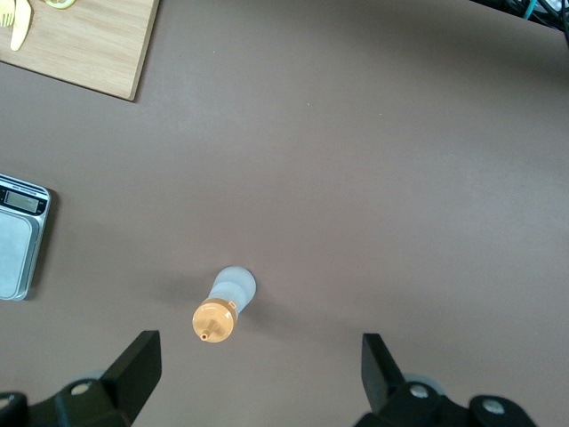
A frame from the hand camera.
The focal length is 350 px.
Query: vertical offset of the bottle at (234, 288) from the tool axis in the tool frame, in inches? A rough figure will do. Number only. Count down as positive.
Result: 3
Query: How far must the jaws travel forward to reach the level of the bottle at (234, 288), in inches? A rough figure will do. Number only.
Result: 13
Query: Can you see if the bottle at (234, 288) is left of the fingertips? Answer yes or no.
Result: Yes
